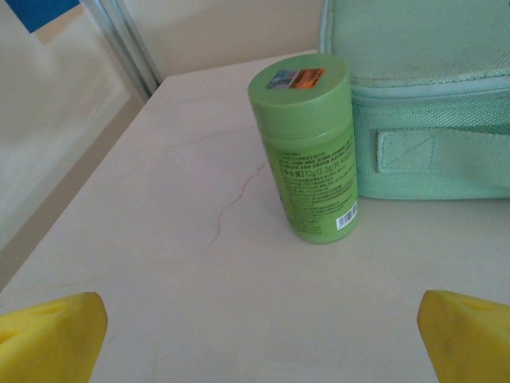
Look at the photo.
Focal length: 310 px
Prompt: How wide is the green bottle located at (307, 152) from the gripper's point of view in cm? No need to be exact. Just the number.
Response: 5

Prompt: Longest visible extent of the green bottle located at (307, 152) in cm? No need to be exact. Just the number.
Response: 11

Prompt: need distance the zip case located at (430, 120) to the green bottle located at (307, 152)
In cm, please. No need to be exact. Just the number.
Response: 7

